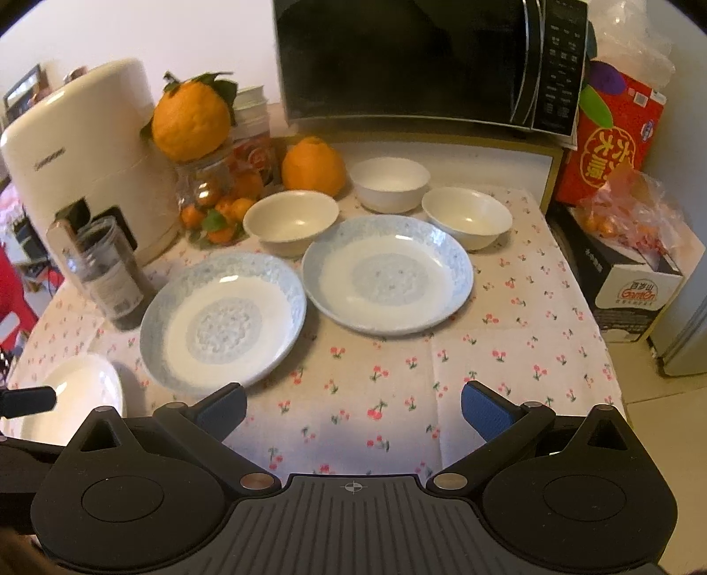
Prompt: Now find how far point <268, 49> is from point <351, 401>. [centimetres]
Response: Somewhere around 56.1cm.

Prompt: Which is further into the scene, point <195, 384> or point <425, 110>?
Response: My answer is point <425, 110>.

Prompt: Which is closer to where the photo was taken from, point <268, 49> or point <351, 401>?
Response: point <351, 401>

